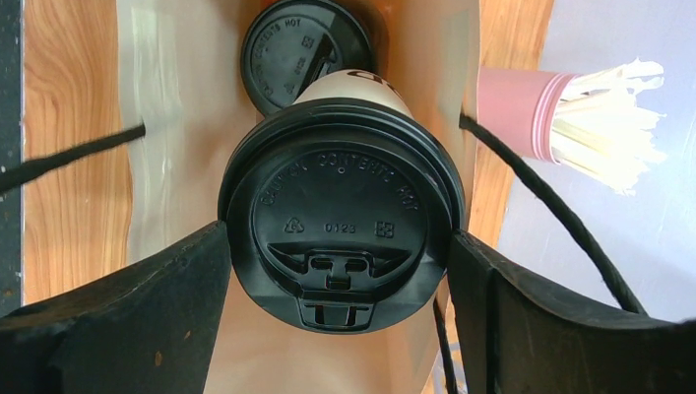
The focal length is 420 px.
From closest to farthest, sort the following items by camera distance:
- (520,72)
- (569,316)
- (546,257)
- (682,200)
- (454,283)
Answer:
(569,316) → (454,283) → (520,72) → (682,200) → (546,257)

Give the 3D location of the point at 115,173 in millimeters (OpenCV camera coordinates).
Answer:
(-181, -18, 331)

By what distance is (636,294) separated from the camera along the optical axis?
2.069 feet

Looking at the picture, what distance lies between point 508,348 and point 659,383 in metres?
0.040

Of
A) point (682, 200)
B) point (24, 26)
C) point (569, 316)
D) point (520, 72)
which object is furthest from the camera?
point (682, 200)

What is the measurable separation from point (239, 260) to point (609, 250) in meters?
0.679

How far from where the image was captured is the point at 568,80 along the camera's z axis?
0.463 meters

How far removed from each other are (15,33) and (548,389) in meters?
0.357

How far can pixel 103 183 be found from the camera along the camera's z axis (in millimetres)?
327

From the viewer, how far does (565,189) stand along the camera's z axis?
0.698 metres

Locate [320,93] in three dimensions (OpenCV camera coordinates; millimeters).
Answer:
(-11, -40, 163)

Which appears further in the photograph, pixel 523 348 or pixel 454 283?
pixel 454 283

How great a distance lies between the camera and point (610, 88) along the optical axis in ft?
1.427

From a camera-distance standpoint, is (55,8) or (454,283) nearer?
(454,283)

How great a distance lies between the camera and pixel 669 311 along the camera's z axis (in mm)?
602

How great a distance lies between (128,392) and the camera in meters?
0.085

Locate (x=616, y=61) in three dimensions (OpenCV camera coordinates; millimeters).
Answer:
(415, -209, 632)

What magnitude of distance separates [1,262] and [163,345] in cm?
29.2

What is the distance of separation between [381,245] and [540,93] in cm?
41.3

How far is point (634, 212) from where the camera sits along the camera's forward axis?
62.7 centimetres

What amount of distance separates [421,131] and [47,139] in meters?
0.285

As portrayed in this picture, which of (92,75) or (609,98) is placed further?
(609,98)

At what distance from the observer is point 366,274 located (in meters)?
0.146
